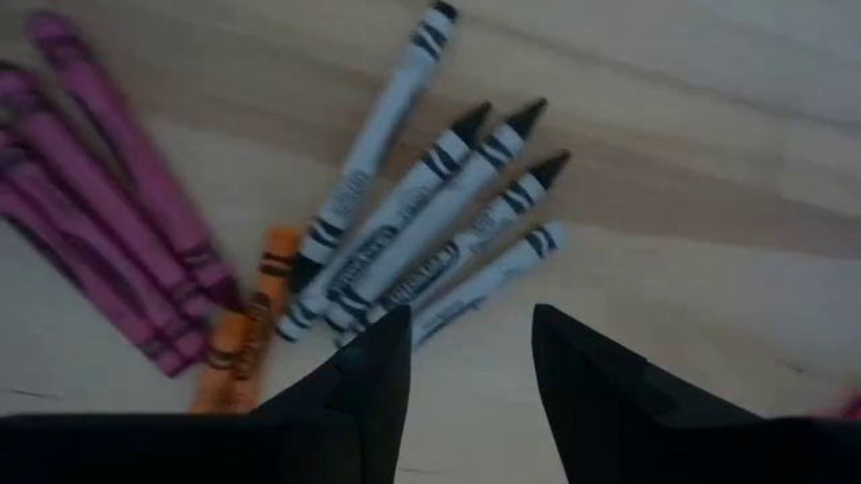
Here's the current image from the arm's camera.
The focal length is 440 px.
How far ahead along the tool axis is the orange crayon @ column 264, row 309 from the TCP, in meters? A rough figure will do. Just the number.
0.02

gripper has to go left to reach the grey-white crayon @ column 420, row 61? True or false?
true

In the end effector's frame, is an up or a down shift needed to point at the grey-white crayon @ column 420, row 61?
up

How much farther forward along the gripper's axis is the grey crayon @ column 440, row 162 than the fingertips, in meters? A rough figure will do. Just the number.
0.03

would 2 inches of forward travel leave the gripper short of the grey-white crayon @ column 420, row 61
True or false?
false

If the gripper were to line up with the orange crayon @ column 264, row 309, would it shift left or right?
left

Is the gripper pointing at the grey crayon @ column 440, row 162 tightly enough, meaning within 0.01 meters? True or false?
false

